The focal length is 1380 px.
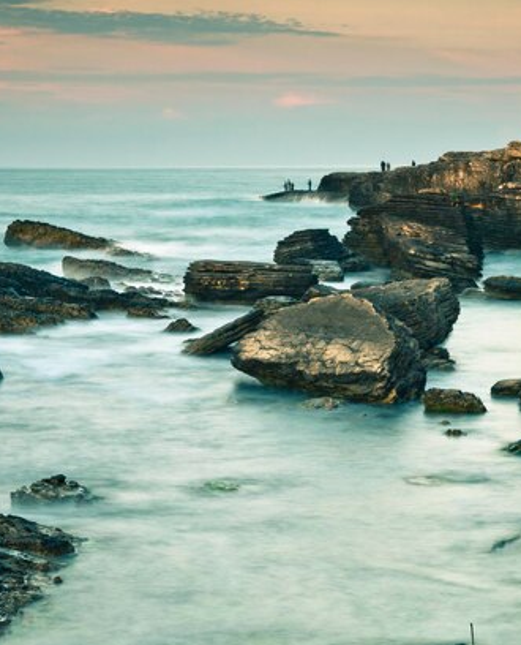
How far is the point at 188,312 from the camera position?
37562 mm

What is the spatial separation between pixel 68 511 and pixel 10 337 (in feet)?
52.3

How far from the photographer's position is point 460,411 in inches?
923

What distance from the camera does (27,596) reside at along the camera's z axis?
13424 millimetres

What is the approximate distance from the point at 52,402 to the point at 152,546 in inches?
398

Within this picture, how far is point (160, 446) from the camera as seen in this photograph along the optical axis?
70.6ft

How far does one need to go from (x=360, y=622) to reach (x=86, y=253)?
45.3 metres

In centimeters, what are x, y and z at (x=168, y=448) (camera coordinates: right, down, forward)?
(-143, 194, 2141)

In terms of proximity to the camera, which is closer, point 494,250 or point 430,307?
point 430,307

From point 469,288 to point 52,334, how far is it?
47.8 feet

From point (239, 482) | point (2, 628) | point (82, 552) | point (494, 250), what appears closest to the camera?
point (2, 628)

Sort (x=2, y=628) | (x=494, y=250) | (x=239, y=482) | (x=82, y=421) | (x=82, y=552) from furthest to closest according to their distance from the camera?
(x=494, y=250) → (x=82, y=421) → (x=239, y=482) → (x=82, y=552) → (x=2, y=628)

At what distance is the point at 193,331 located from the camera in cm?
3360

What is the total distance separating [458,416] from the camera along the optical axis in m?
23.3

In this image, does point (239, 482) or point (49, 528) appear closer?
point (49, 528)

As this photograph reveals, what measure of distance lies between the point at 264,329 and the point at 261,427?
3.39 meters

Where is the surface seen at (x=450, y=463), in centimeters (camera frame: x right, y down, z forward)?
(272, 202, 1988)

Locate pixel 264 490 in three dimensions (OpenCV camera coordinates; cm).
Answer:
(5, 224, 1842)

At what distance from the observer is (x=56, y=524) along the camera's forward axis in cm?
1642

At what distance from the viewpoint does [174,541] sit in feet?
52.2

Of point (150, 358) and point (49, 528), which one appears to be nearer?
point (49, 528)

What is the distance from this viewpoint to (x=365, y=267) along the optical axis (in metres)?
48.7

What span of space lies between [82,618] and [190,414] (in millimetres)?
10842
